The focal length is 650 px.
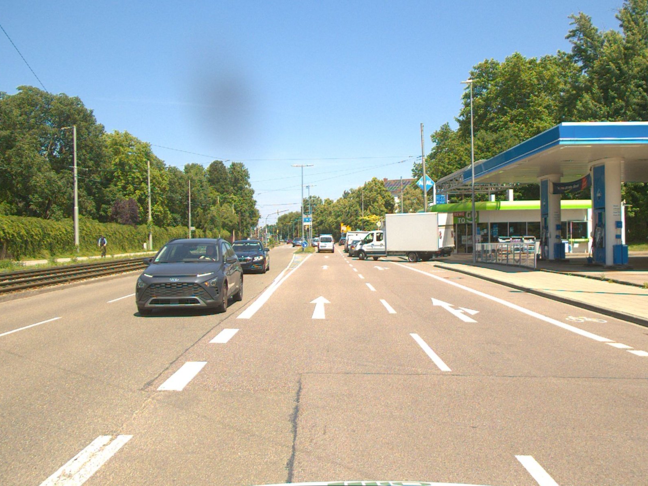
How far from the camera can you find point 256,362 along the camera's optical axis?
26.3 feet

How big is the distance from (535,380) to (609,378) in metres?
0.98

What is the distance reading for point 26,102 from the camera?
218 ft

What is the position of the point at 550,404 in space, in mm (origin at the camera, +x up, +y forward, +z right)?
(-1464, 6161, 2156)

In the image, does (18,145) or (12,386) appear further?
(18,145)

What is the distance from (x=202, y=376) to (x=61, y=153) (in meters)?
67.6

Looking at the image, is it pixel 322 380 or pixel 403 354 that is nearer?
pixel 322 380

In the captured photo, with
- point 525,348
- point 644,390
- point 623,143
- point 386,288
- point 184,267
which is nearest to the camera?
point 644,390

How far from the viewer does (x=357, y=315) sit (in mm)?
12957

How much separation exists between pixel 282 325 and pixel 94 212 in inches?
2702

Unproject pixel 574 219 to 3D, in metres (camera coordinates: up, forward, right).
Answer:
(1.73, 50.41, 19.53)

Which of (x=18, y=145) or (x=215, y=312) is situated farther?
(x=18, y=145)

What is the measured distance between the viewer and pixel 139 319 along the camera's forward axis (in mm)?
12481

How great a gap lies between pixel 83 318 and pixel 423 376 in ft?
26.5

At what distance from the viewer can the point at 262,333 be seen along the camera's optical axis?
34.2ft

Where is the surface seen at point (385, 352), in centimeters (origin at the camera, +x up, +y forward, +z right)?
(-140, 881, 83)

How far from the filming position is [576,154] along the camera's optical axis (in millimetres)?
27551

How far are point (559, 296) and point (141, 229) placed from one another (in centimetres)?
6586

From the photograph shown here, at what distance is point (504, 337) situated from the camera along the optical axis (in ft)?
34.0

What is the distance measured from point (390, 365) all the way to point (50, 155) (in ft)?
230

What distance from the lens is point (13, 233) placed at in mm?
44487

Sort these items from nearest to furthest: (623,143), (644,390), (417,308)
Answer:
(644,390)
(417,308)
(623,143)

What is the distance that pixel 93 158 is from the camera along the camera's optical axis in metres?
73.1
